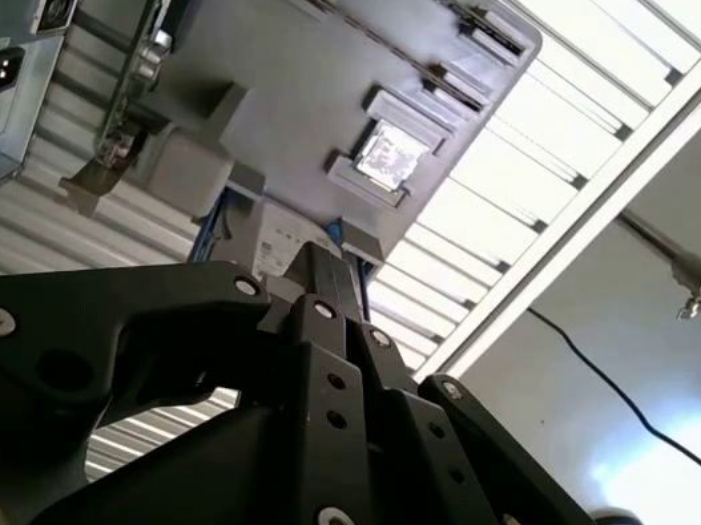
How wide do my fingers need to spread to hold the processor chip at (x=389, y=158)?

0.04 metres.

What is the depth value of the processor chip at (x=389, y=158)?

0.34 metres.

